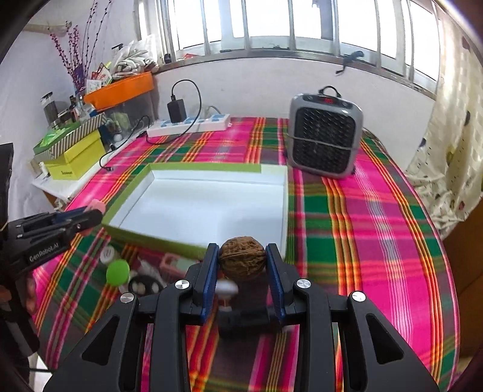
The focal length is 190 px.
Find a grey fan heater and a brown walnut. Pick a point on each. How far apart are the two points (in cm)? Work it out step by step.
Grey fan heater: pixel (324, 136), depth ≈ 24.2 cm
Brown walnut: pixel (242, 262), depth ≈ 10.1 cm
Difference in the image plane ≈ 18.1 cm
Depth difference = 24.2 − 10.1 = 14.1 cm
Total distance = √(difference in the image plane² + depth difference²) = √(18.1² + 14.1²) = 22.9 cm
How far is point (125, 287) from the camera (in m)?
0.164
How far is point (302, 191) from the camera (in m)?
0.270
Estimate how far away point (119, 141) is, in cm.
53.4
